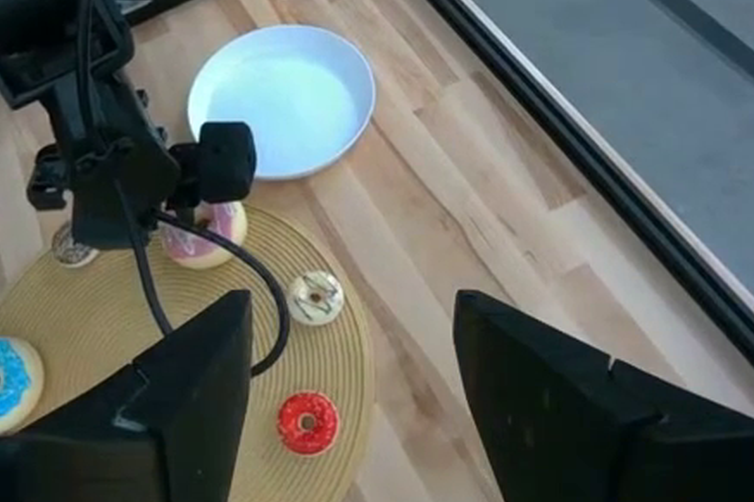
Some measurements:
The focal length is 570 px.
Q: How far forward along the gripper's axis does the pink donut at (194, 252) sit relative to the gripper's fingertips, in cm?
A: Close to 37.0 cm.
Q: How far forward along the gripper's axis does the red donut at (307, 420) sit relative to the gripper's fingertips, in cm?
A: Close to 26.6 cm.
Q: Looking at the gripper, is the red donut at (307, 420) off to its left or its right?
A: I'm going with left.
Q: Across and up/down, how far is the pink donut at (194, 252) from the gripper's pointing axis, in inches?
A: It's 4.6 in to the left and 5.7 in down in the gripper's frame.
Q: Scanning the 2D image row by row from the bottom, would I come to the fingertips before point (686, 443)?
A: No.
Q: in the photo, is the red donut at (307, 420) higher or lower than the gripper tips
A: The red donut at (307, 420) is lower in the photo.
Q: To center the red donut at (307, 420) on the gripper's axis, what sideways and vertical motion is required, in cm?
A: The sideways and vertical offset from the gripper's axis to the red donut at (307, 420) is 1.4 cm to the left and 24.4 cm down.
